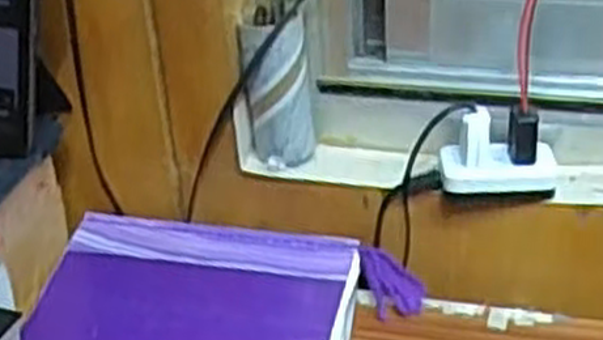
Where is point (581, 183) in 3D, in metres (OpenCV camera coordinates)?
(0.181, 0.009, 0.661)

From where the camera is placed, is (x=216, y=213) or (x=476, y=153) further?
(x=216, y=213)

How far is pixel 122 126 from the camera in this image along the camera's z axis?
2.325ft

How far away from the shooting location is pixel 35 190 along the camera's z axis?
0.672 m

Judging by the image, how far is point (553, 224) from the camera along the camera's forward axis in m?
0.652

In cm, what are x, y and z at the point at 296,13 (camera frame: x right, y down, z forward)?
(-0.3, -10.0, 65.4)

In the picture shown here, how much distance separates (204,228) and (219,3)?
0.170 m

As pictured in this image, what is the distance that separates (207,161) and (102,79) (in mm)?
90

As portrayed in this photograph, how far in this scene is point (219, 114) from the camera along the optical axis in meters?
0.670

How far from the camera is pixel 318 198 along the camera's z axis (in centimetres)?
69.3

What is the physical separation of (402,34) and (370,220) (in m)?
0.130

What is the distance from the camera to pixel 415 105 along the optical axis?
71.6 centimetres

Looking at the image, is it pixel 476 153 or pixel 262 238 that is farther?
pixel 262 238

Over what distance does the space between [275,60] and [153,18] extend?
0.083 metres

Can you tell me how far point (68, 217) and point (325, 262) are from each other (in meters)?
0.191

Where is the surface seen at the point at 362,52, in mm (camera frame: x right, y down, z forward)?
(44, -84, 735)

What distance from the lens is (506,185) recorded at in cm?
64.2

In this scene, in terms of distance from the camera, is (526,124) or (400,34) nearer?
(526,124)

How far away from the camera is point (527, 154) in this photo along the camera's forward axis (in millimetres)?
639

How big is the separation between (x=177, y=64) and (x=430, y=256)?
0.693 feet

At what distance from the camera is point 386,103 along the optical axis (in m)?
0.719
